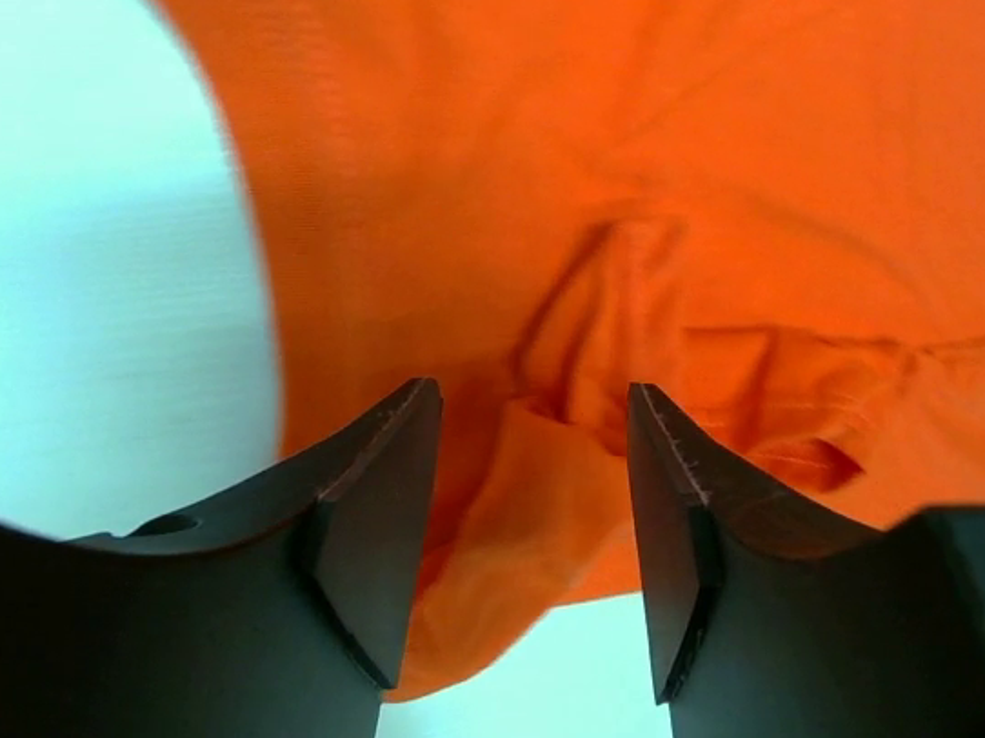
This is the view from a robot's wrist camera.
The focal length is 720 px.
Compared with the fingertips, the orange cloth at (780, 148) sits off to the side by 0.07 metres right.
Along the tool axis, the orange cloth sits beyond the tool tip by 0.10 metres.
